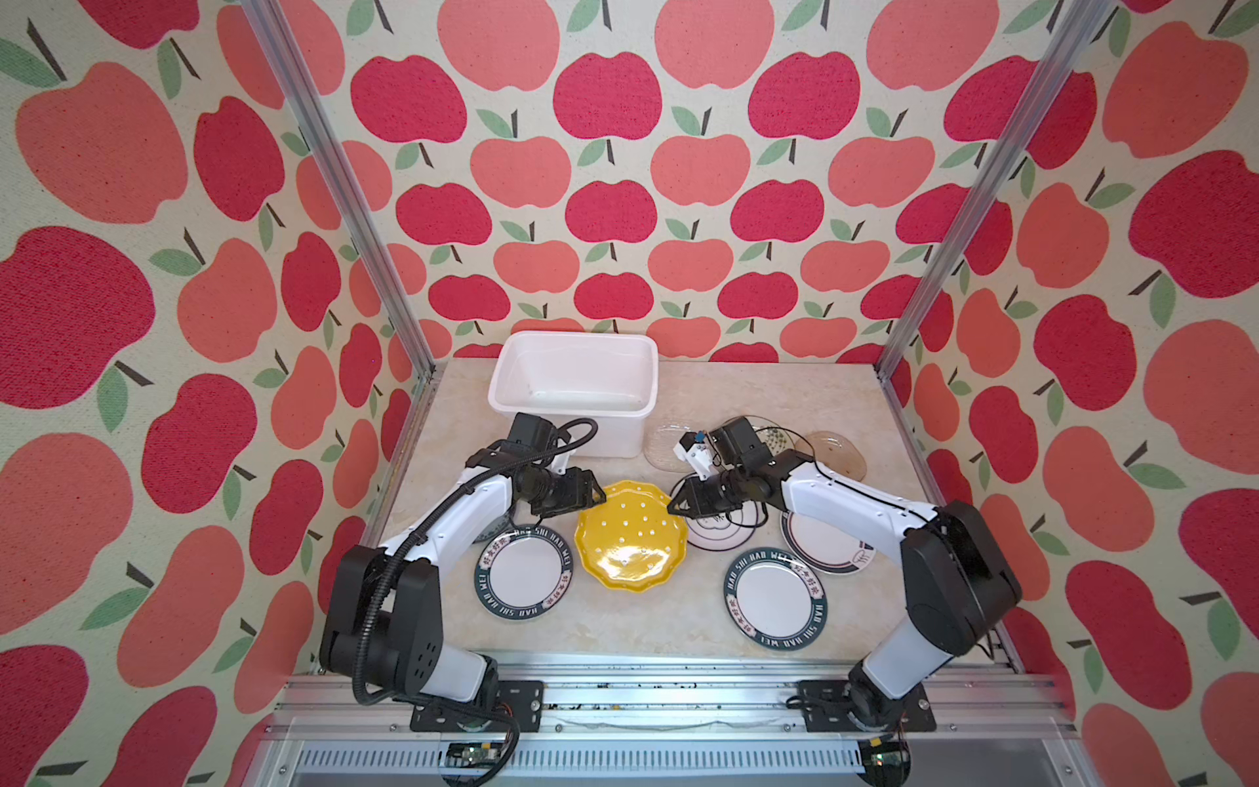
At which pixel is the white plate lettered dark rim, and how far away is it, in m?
(774, 595), 0.860 m
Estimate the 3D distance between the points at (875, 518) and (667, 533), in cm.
39.0
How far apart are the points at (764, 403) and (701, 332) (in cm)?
23.2
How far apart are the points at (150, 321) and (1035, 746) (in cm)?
133.7
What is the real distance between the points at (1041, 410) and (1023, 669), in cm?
44.9
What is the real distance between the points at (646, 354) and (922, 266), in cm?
63.1
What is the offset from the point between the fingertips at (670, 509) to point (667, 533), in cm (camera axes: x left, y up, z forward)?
0.7, -3.7, -2.4
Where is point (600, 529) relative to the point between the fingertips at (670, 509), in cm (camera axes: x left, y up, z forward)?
12.4, -2.9, -2.7
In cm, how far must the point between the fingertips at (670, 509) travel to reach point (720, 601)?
18.3
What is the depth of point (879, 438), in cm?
109.0
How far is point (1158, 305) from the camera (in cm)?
61.4
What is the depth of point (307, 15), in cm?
72.4
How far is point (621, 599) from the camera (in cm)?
87.2
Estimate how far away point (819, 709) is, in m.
0.748
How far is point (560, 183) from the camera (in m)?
0.930
